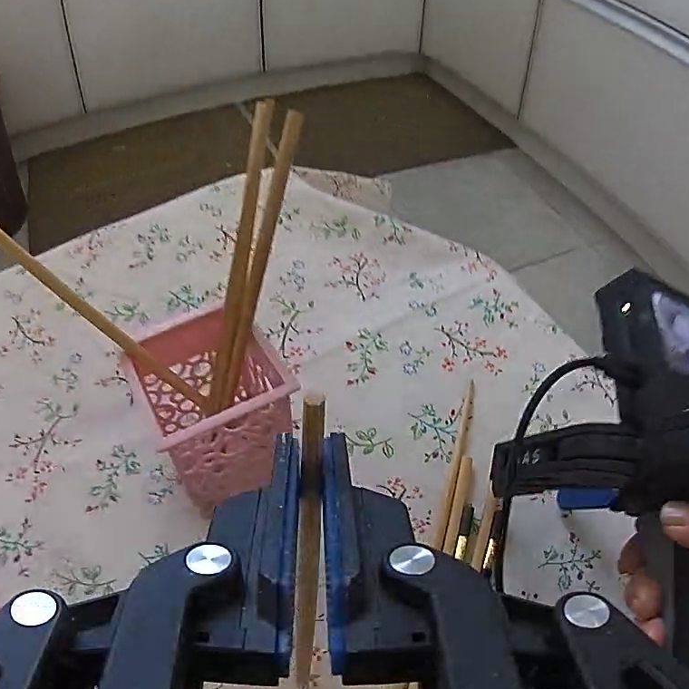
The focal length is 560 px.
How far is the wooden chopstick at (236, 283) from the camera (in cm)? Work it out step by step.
True size ≈ 16.0 cm
Opposite edges: (220, 388), (265, 100)
Size in pixels = √((265 - 220)² + (388 - 100)²) = 291 px
Depth = focal length × true size / size in pixels = 560 × 16.0 / 291 = 30.8 cm
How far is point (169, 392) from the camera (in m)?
0.318
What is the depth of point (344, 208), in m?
0.516
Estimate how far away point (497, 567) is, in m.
0.290
